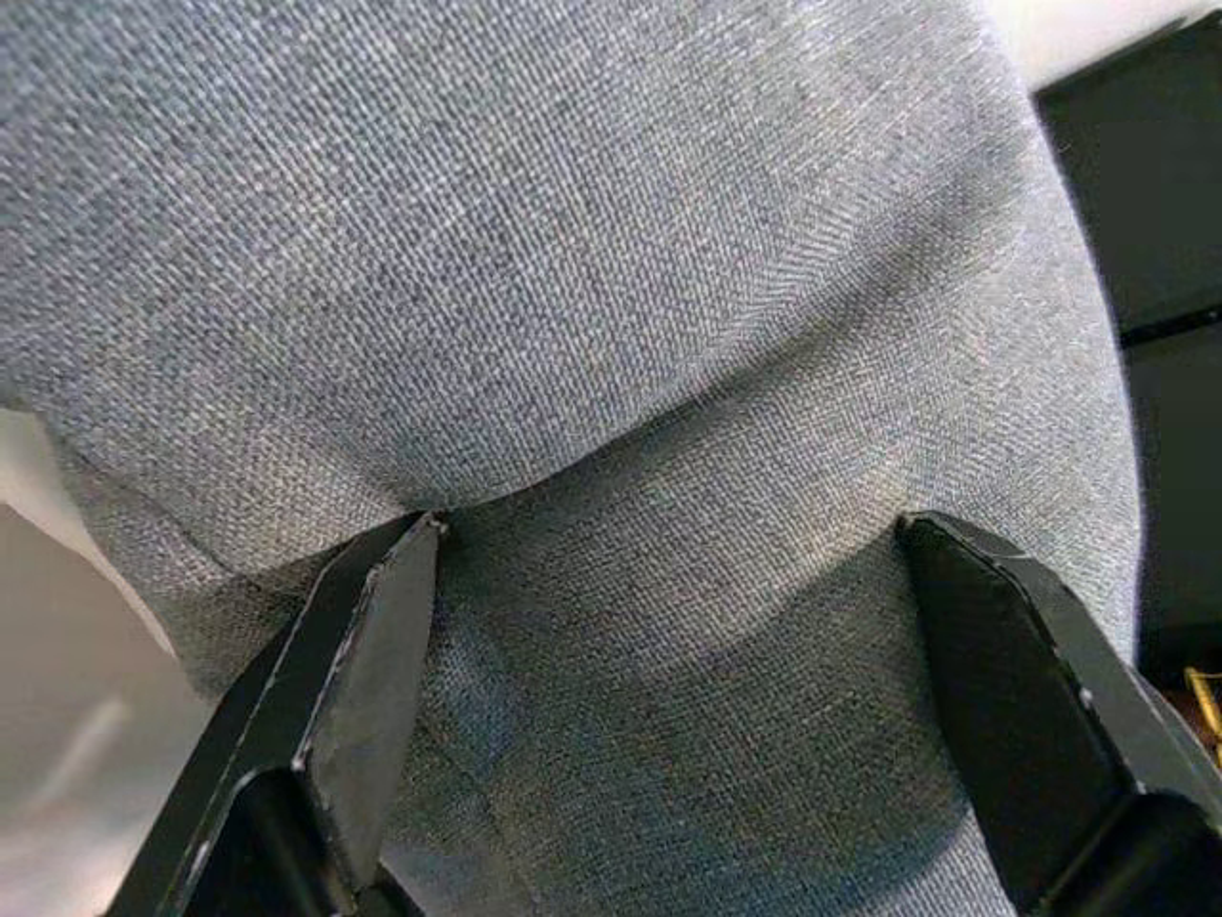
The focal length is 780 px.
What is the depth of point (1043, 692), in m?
0.077
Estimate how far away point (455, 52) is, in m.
0.067
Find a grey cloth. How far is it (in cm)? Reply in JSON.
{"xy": [631, 285], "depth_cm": 8.3}
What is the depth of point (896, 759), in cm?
9.7
